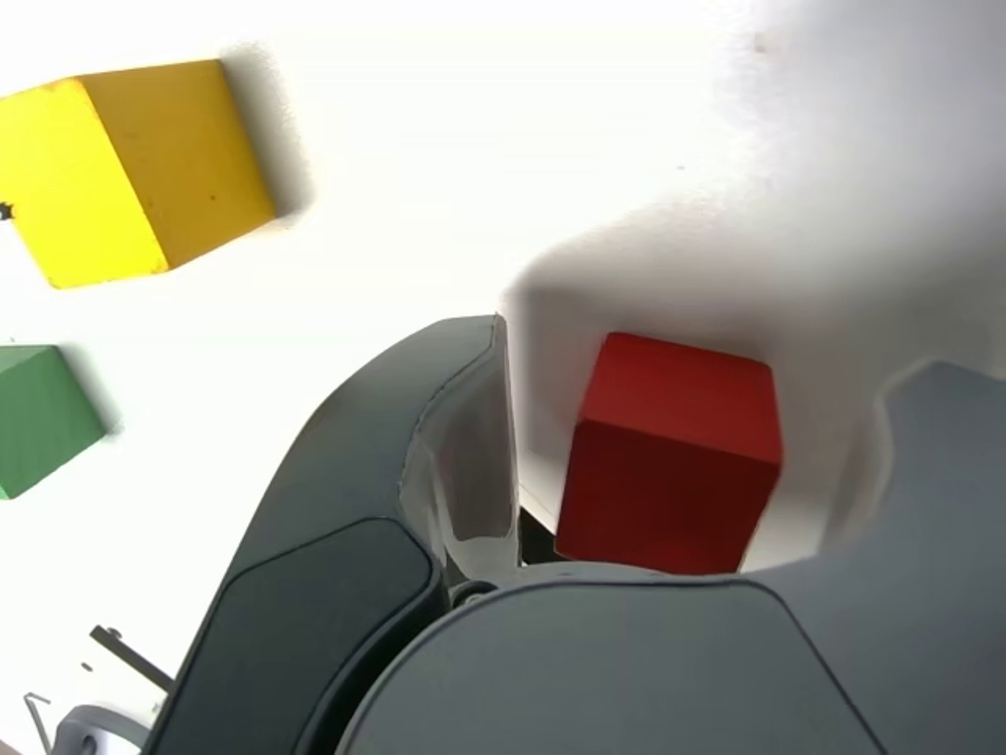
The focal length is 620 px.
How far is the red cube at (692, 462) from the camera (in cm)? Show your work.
Physical size ≈ 3.9 cm
Opposite edges: (573, 441), (777, 478)
Size in the image = √((777 - 573)² + (478 - 441)²) = 207 px
Depth = focal length × physical size / size in the image = 620 × 3.9 / 207 = 11.7 cm
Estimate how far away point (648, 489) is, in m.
0.126
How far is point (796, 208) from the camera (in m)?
0.128
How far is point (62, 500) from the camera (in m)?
0.277
